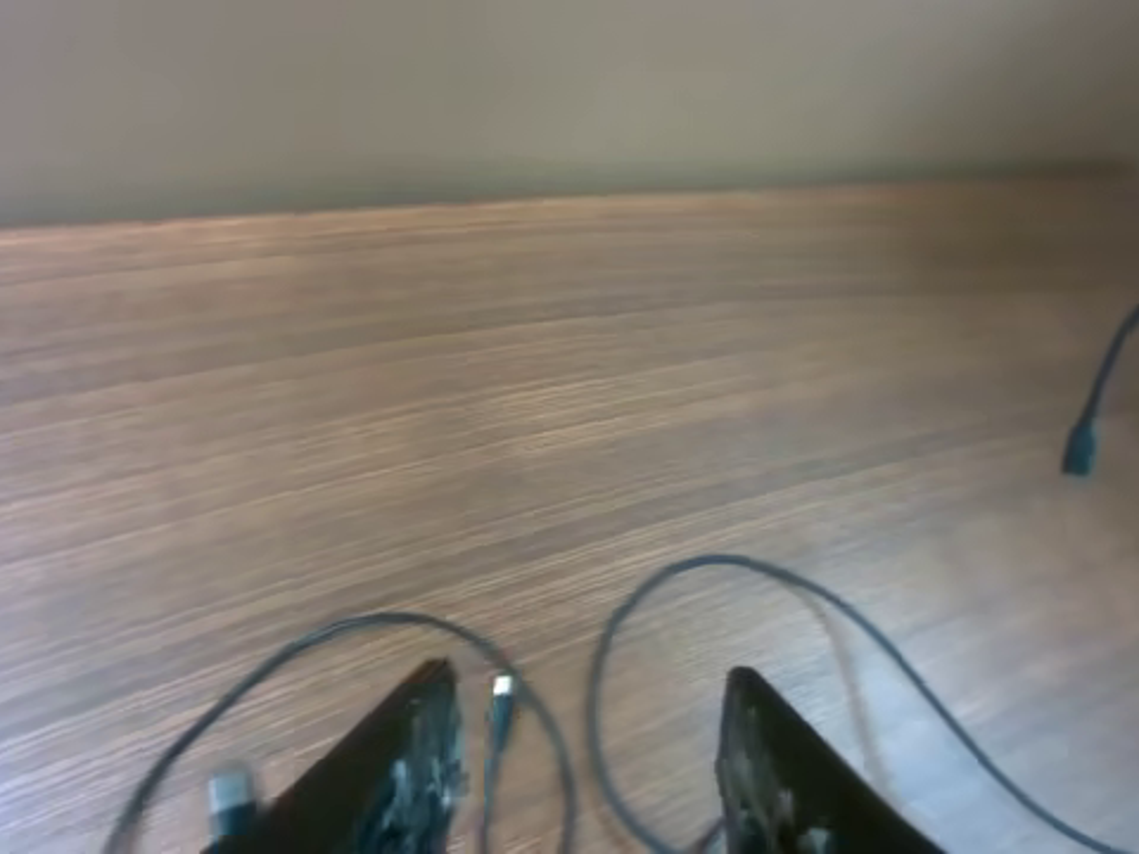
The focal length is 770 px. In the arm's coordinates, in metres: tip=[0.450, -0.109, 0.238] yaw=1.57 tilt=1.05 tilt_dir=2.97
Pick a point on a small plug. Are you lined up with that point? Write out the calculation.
Small plug: at (499, 696)
Going straight down, the gripper lands at: (412, 844)
Offset right in the image ≈ 0.030 m
Offset up in the image ≈ 0.059 m
Image right, in the arm's axes = (cos(yaw), sin(yaw)) = (cos(1.57), sin(1.57)) = (0.001, 1.000)
Image up, in the arm's axes = (-sin(yaw), cos(yaw)) = (-1.000, 0.001)
Move = offset right × image right + offset up × image up = 0.030 × (0.001, 1.000) + 0.059 × (-1.000, 0.001) = (-0.059, 0.030) m
New position = tip + move = (0.450, -0.109) + (-0.059, 0.030) = (0.391, -0.079) m
Length of the move = √((-0.059)² + 0.030²) = 0.066 m
Lined up (within 0.02 m)? 0.066 ≥ 0.02, so no
